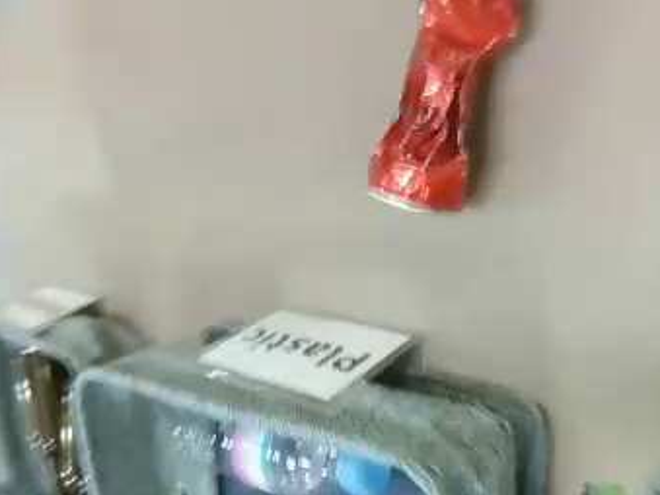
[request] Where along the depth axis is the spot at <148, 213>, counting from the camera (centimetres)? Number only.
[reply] 57.6
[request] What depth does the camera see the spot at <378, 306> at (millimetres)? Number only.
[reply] 412
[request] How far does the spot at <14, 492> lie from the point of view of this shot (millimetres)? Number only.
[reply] 707
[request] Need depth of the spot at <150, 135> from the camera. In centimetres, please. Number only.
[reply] 57.3
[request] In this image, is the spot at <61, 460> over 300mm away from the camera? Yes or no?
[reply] Yes
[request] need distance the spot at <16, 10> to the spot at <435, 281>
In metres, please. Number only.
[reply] 0.682
